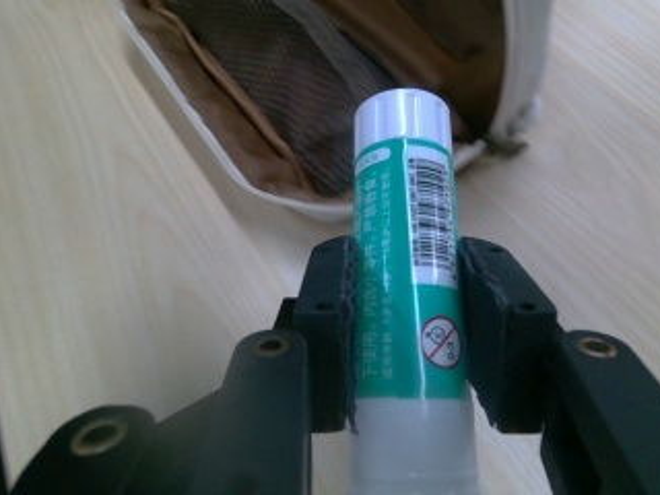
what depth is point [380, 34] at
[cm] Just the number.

16.4

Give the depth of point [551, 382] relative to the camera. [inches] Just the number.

2.7

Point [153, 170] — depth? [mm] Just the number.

215

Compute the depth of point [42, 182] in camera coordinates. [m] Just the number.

0.218

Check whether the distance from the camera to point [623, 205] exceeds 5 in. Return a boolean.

True

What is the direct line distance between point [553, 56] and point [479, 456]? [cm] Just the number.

19.8

